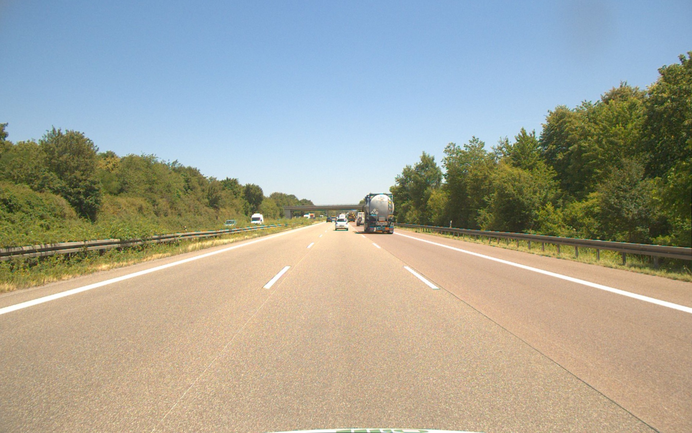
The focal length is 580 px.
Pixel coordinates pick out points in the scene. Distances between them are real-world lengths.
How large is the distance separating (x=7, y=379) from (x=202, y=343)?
2.17m

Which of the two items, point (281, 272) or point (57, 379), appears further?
point (281, 272)

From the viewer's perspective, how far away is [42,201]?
61.7 m

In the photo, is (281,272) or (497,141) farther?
(497,141)

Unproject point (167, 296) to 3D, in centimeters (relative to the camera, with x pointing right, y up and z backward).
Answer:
(-363, -156, -1145)

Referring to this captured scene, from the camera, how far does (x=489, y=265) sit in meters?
19.3

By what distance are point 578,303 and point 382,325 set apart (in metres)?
4.26

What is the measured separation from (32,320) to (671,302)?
11.1 meters

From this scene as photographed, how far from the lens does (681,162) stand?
19.0m

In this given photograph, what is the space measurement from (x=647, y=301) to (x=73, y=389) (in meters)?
9.80

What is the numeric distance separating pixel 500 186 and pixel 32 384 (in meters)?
44.7

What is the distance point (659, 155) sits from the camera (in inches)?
1454

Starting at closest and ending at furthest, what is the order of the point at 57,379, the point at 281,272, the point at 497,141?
the point at 57,379, the point at 281,272, the point at 497,141

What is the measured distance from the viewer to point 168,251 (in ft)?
80.0

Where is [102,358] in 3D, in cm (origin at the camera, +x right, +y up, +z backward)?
(-274, -152, -638)

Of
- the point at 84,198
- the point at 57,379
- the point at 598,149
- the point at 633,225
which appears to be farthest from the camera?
the point at 84,198

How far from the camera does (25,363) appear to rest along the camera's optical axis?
6.01 meters

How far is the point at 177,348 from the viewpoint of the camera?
6.75 m

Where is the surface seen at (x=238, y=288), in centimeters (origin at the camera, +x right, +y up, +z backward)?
(-246, -155, -1263)

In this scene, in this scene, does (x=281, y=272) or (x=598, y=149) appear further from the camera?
(x=598, y=149)

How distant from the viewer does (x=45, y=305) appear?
33.6 feet

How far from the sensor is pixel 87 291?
12.1 m

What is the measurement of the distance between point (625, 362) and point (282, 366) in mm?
3641
